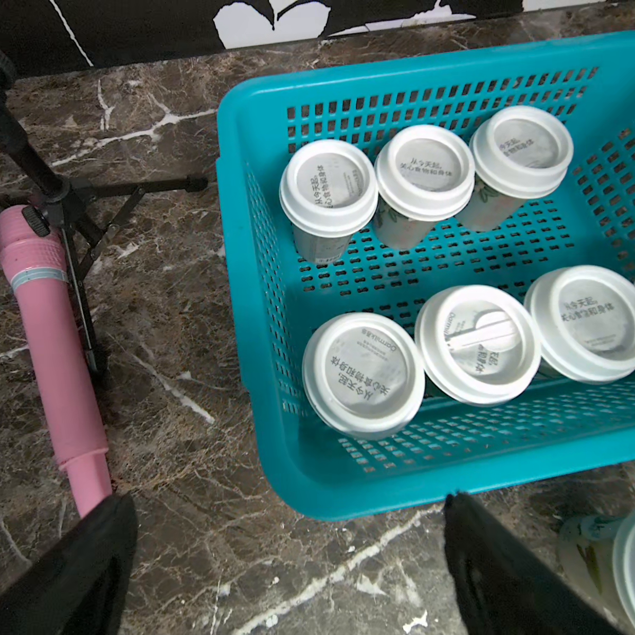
Does shifting the gripper leftward increase its distance from the pink slim bottle? Return a boolean.
false
Which side of the image would the yogurt cups move toward on its way to the pink slim bottle, the left or the right?
left
If the robot picked up the yogurt cups, would it need to carry it left or right to reach the black tripod stand @ (12,133)?
left
Which direction in the image, down or up, should the black tripod stand @ (12,133) be moved toward the yogurt cups?
down
Answer down or up: on screen, which way is the black tripod stand @ (12,133) from the pink slim bottle?
up
